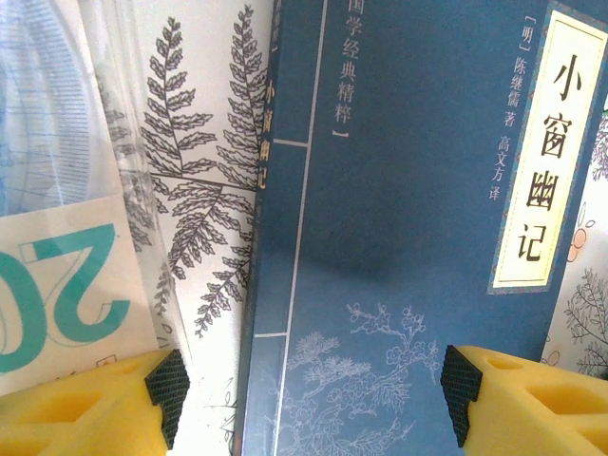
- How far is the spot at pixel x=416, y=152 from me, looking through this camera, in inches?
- 4.1 in, roughly.
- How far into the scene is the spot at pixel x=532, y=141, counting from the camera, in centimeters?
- 12.4 cm from the camera.
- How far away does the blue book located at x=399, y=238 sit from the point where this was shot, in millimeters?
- Maybe 108 mm.
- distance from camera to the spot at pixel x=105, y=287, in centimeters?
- 8.4 cm from the camera.
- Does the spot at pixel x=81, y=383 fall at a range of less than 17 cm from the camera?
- Yes.
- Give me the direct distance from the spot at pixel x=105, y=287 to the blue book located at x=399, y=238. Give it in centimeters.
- approx 7.7 cm
